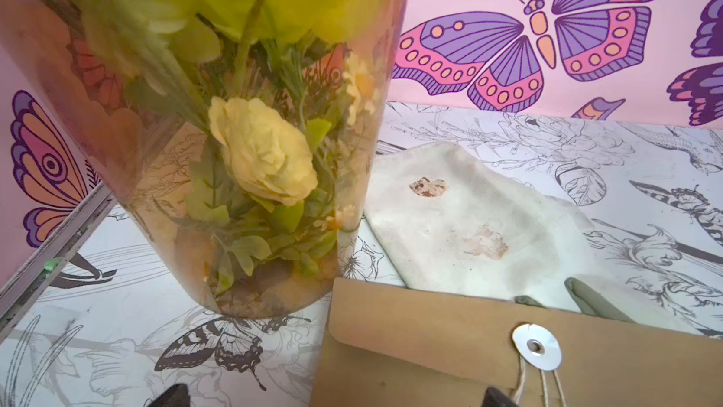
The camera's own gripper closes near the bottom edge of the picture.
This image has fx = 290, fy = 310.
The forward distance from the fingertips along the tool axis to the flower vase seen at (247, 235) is 2.2 inches.
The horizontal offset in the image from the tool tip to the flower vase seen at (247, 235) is 1.6 inches to the left.
